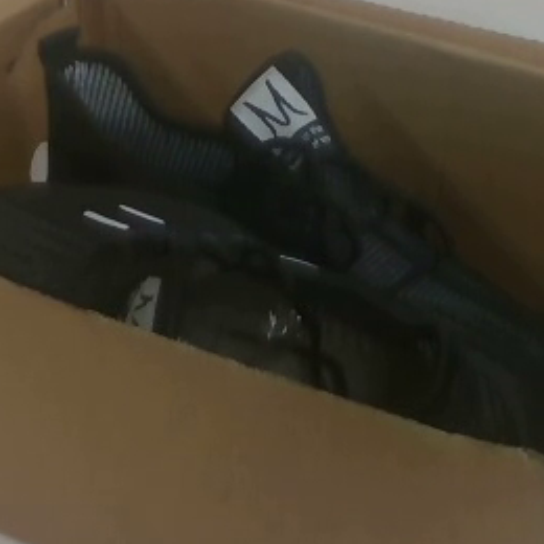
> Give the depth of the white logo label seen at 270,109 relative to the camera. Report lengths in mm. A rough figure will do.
483 mm
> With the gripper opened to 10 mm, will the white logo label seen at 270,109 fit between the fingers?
no
